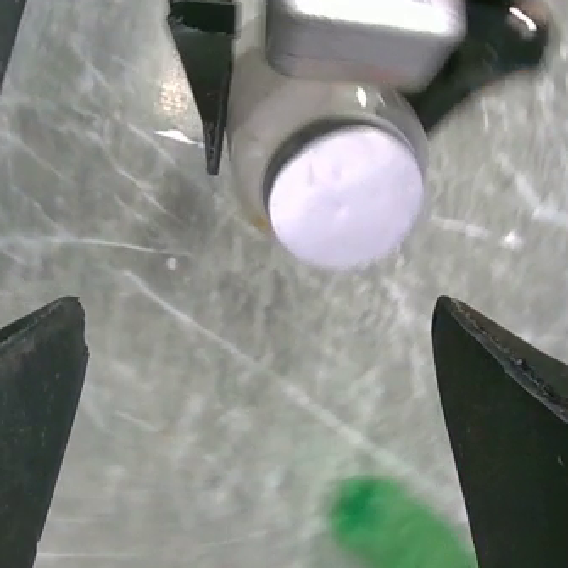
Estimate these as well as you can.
In the image, the sideways direction toward the cap at 345,197 for the gripper is right.
toward the cap at 345,197, the camera-relative depth direction for the bright green bottle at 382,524: closer
To come in line with the gripper, the bright green bottle has to travel across the image to the left.
the on-screen vertical direction for getting the cap at 345,197 to the bright green bottle is down
